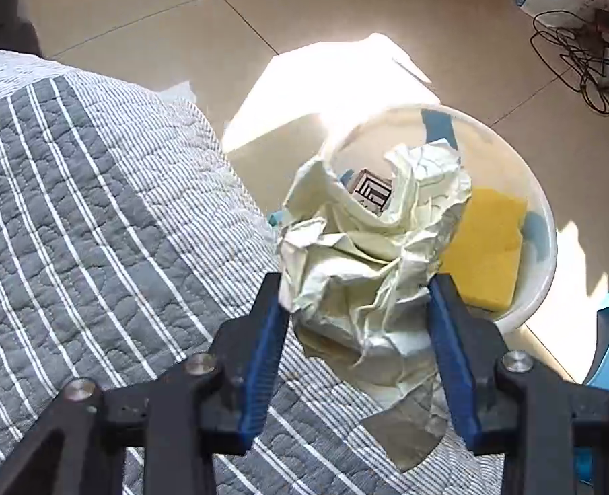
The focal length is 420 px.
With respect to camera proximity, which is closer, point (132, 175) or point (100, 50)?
point (132, 175)

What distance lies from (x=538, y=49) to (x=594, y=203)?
1.533ft

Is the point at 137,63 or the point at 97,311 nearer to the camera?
the point at 97,311

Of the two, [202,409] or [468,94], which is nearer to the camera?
[202,409]

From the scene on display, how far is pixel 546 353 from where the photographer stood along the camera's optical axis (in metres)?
0.531

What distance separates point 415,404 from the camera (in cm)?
11.6

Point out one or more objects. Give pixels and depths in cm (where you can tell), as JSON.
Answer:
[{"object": "white bucket", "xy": [538, 224]}, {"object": "crumpled pale yellow paper", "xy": [375, 255], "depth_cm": 12.0}, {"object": "grey striped quilt", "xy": [40, 231], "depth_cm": 23.2}]

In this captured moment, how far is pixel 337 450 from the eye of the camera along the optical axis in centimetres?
21.7

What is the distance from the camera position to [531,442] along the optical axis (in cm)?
5.6

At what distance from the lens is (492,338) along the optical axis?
0.088m

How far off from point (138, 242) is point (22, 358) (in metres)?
0.109

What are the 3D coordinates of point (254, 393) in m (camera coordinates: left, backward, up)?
(0.011, -0.083, -0.031)

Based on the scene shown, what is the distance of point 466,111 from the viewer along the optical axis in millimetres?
699

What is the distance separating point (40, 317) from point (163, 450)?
8.15 inches

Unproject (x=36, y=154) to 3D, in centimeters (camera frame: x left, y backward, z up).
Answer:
(19.3, -24.4, 5.7)

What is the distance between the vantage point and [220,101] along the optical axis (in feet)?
2.027

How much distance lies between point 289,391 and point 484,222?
15.5 centimetres

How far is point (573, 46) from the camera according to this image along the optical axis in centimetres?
90.8
